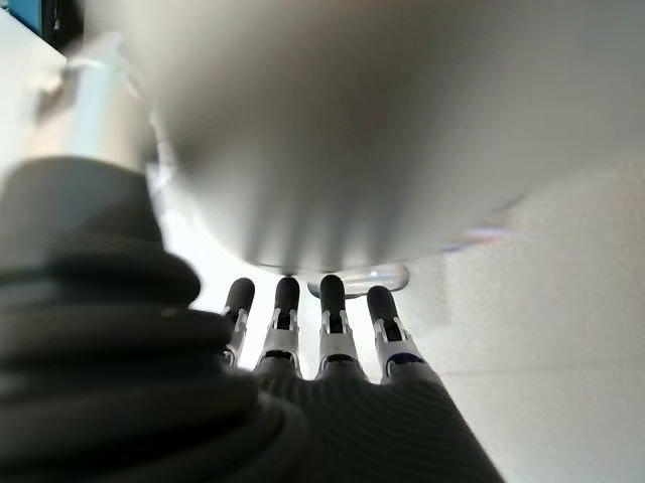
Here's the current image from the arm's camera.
Input: Now find how far the spot at pixel x=522, y=407 is from the spot at pixel x=557, y=410. In cm, please.
Output: My estimate is 6.0 cm.
Input: Say the depth of the spot at pixel x=587, y=377. In cm, please.
Output: 56.9 cm, roughly.
Input: Let me know the depth of the spot at pixel x=545, y=454. In cm, please.
Output: It's roughly 54.6 cm from the lens.
Input: What's the distance from my viewpoint to the spot at pixel x=522, y=407, in cm?
Output: That's 56.5 cm.
Input: distance from the spot at pixel x=587, y=377 to the spot at pixel x=608, y=414, in cm?
Output: About 6.4 cm, straight-line.
Input: distance from the spot at pixel x=545, y=454 to the spot at pixel x=579, y=341, in cm?
Output: Best guess: 20.1 cm.
Input: How far is the spot at pixel x=579, y=341 from where the picture was taken, in cm?
Output: About 58.0 cm.
